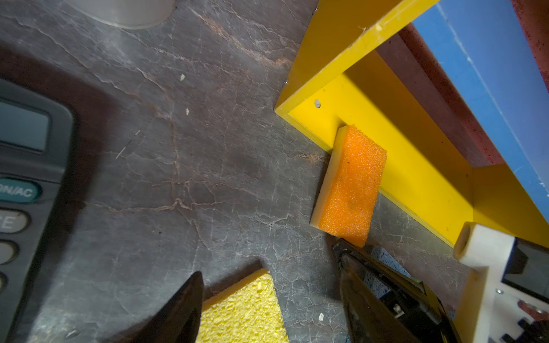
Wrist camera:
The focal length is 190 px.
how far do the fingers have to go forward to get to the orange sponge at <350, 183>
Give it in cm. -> approx. 12.5 centimetres
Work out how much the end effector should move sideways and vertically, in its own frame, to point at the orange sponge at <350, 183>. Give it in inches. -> 3.6 inches right and 0.9 inches down
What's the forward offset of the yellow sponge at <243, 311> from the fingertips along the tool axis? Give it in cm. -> approx. 2.8 centimetres
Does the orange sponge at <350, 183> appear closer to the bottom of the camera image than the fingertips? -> no
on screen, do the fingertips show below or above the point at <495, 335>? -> above
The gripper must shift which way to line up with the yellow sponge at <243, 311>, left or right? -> left
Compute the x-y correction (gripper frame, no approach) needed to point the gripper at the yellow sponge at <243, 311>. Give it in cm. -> 2.2 centimetres left and 7.4 centimetres down
